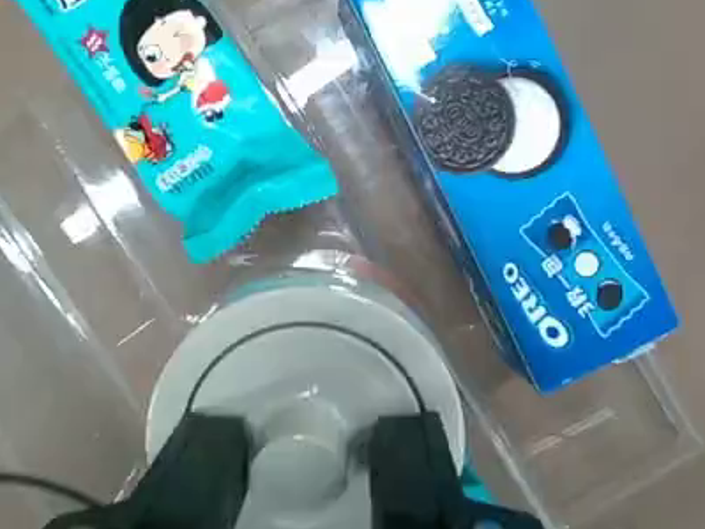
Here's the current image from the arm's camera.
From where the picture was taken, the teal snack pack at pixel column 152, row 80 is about 203 mm away.
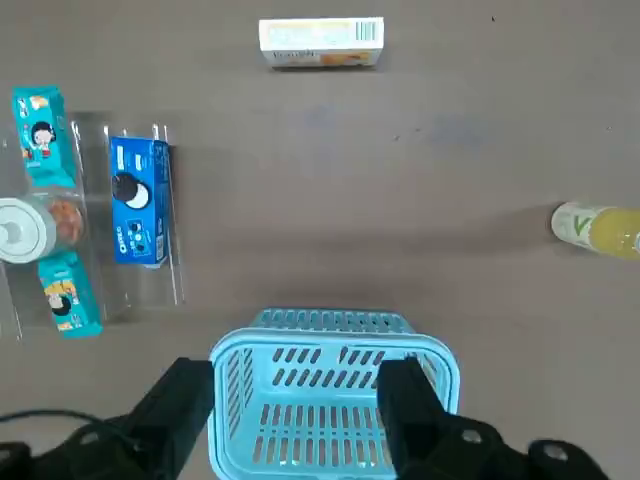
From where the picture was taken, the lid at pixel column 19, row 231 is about 451 mm away.
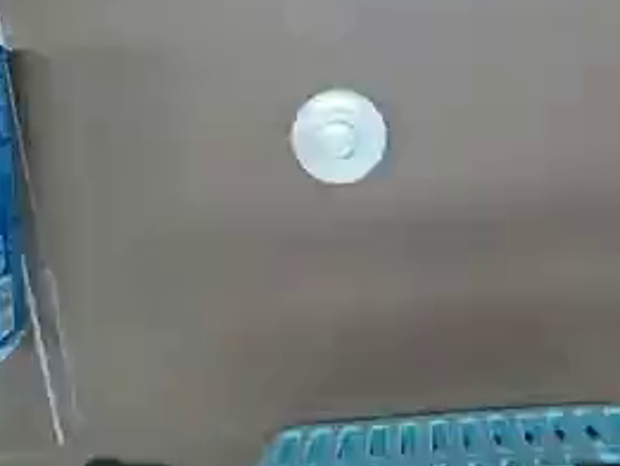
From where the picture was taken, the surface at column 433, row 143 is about 587 mm away.
